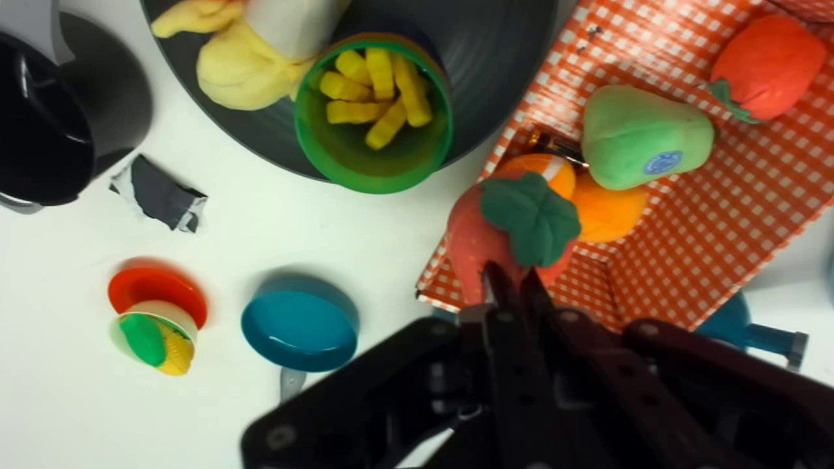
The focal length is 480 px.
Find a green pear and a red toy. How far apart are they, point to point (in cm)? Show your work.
Green pear: at (646, 136), depth ≈ 28.1 cm
Red toy: at (769, 68), depth ≈ 26.4 cm
Difference in the image plane ≈ 6.9 cm
Depth difference = 28.1 − 26.4 = 1.7 cm
Total distance = √(difference in the image plane² + depth difference²) = √(6.9² + 1.7²) = 7.1 cm
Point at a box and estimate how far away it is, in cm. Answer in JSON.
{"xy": [704, 248], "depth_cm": 32.1}
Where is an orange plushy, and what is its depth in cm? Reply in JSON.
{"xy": [611, 211], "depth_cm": 33.1}
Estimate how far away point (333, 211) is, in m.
0.41
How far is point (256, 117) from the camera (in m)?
0.34
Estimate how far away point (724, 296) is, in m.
0.30
